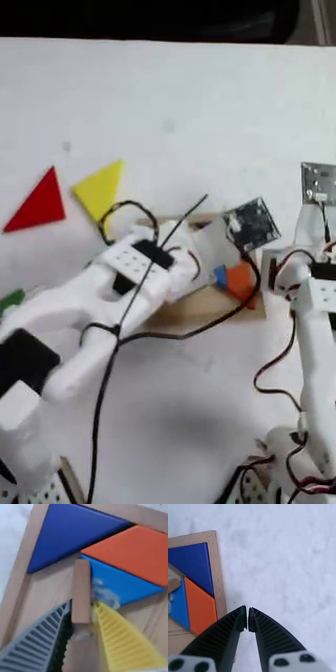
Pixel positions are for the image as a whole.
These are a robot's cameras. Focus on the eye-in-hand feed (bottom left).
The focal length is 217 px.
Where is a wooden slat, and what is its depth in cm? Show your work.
Location: (81, 581)
Endpoints: (81, 559), (81, 623)
Size in the image = 623 − 559 = 64 px
True size ≈ 3.4 cm
Depth = focal length × true size / size in the image = 217 × 3.4 / 64 = 11.5 cm
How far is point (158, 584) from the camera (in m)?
0.110
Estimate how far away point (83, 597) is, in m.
0.109
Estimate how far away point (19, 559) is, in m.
0.133
